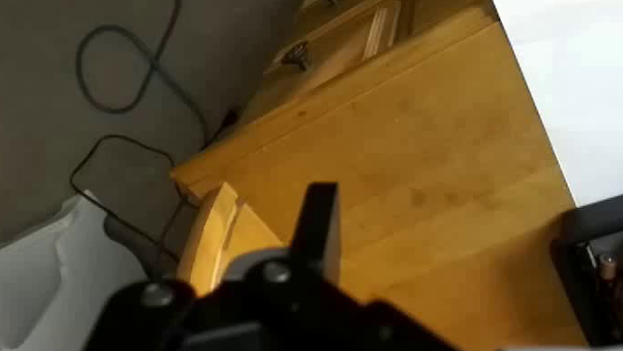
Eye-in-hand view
Q: Please tell me whether pixel (530, 61) or pixel (382, 296) is farther from the camera. Use a full sentence.
A: Of pixel (530, 61) and pixel (382, 296), the camera is farther from pixel (382, 296).
Q: I want to know how far pixel (343, 287) is from the camera. (in cm) Tell me briefly.
A: From the lens, pixel (343, 287) is about 61.0 cm away.
Q: Pixel (128, 53) vs pixel (381, 69): how much deeper into the scene is the first in cm? Use a full sentence.
A: The distance from the camera to pixel (128, 53) minus the distance to pixel (381, 69) comes out to 93.9 cm.
